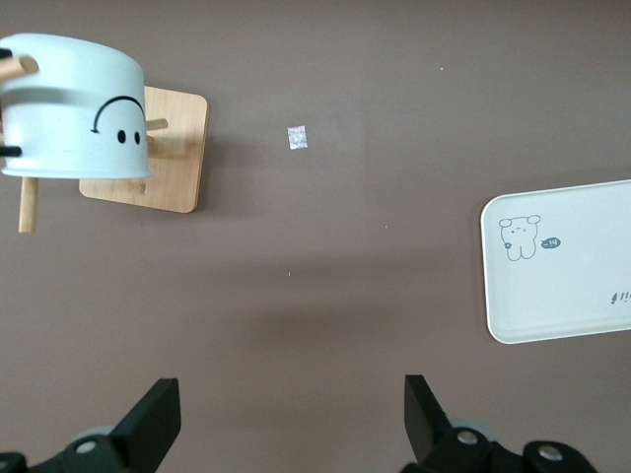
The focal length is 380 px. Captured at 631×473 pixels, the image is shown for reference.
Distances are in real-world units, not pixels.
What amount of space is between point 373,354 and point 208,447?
11.24 inches

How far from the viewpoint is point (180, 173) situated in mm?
514

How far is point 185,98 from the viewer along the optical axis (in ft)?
1.648

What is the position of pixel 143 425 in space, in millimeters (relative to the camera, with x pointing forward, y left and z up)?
(119, 55, -58)

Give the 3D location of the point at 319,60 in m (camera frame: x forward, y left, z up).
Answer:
(0.506, -0.002, 0.240)

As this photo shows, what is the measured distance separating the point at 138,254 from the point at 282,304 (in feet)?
0.705

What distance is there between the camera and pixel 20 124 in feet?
0.762

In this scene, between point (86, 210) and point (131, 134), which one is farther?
point (86, 210)

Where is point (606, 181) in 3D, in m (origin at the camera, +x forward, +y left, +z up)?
(0.528, -0.402, 0.082)

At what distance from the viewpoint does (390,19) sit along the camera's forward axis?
50.0 centimetres

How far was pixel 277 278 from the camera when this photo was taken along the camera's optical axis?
542mm

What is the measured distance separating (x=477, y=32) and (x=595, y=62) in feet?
0.543

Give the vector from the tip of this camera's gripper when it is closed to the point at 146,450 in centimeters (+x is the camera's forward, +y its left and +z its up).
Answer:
(-4.3, 4.5, -0.5)

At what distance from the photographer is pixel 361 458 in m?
0.574

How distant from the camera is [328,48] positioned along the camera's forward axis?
50.4cm

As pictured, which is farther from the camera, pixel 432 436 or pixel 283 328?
pixel 283 328

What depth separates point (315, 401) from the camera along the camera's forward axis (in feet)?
1.848

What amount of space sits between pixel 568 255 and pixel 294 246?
0.389 meters

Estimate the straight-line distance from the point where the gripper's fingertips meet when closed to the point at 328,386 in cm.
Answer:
42.6

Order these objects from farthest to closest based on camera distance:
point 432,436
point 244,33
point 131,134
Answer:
point 244,33 → point 131,134 → point 432,436

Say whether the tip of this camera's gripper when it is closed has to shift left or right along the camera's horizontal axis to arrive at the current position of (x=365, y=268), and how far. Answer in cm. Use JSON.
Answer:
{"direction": "right", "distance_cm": 7.6}

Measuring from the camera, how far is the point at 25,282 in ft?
1.770

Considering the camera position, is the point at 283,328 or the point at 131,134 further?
the point at 283,328

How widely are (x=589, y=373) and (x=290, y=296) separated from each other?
458 millimetres

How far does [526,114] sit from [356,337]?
1.276 ft

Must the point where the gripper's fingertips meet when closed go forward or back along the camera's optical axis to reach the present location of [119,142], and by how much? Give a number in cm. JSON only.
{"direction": "forward", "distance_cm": 9.3}

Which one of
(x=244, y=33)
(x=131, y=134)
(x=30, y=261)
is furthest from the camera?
(x=30, y=261)
